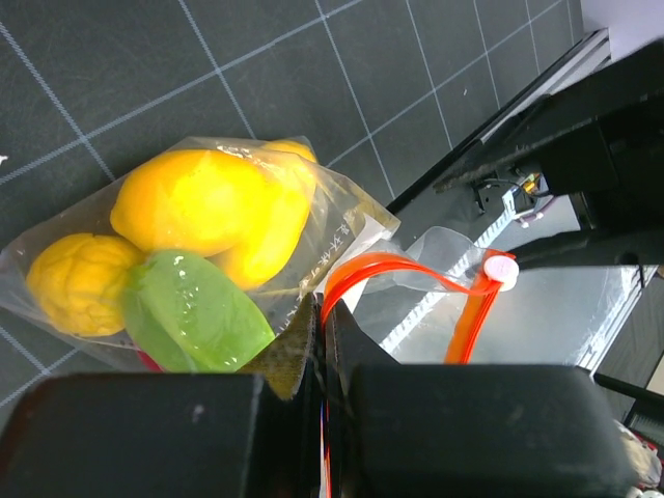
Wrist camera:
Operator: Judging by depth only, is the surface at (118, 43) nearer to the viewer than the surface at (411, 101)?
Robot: Yes
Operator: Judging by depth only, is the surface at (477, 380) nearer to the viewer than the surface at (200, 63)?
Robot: Yes
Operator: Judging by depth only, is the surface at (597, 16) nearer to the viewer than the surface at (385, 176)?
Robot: No
